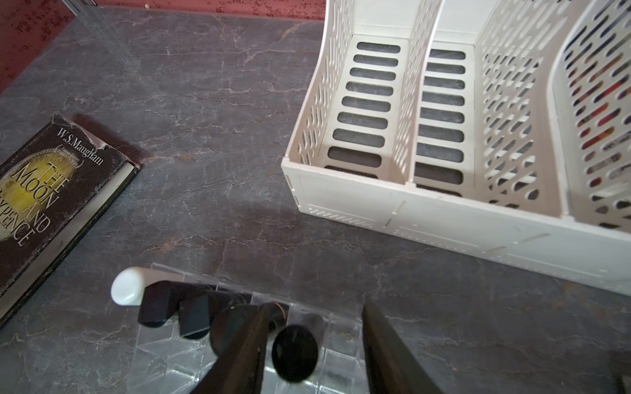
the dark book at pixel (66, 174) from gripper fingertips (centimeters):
32.2
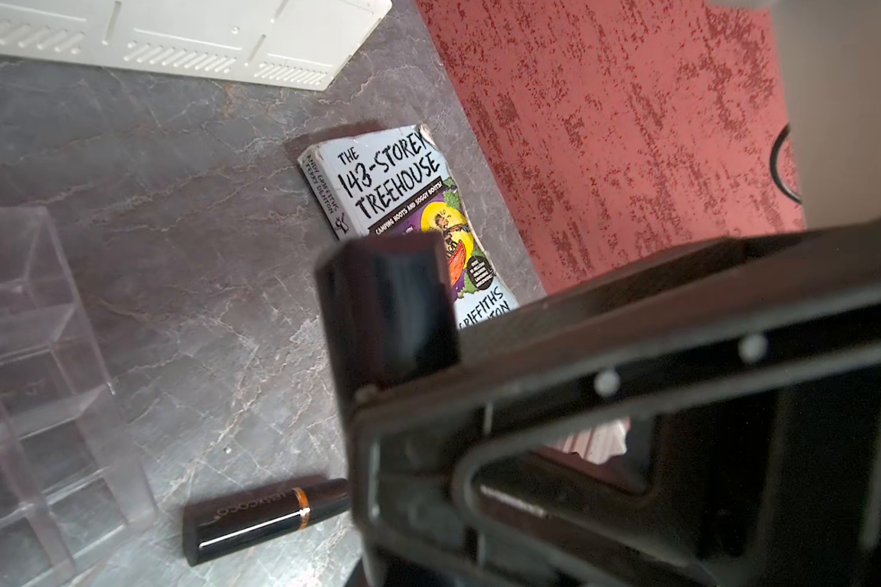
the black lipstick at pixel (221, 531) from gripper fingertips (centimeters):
12.8
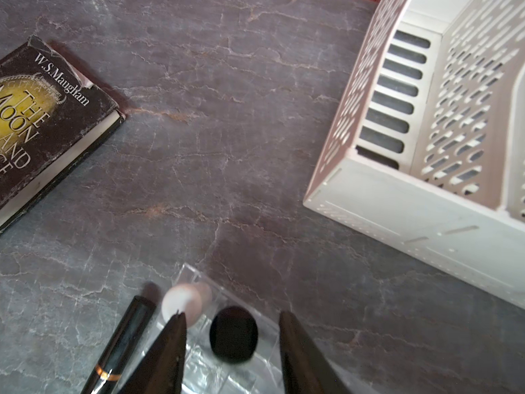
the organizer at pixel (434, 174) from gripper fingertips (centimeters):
19.6
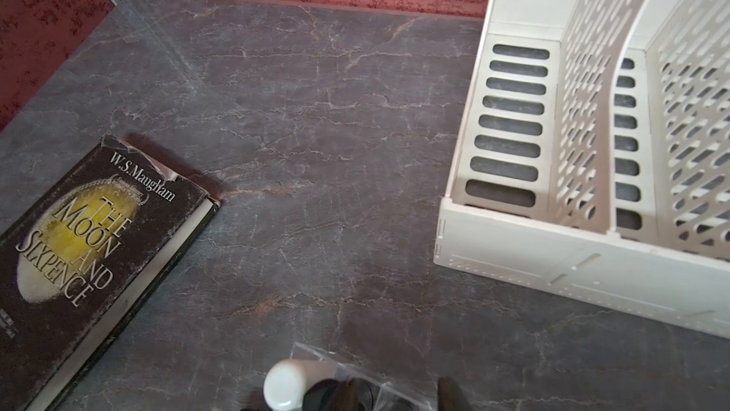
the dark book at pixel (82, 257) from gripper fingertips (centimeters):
29.4
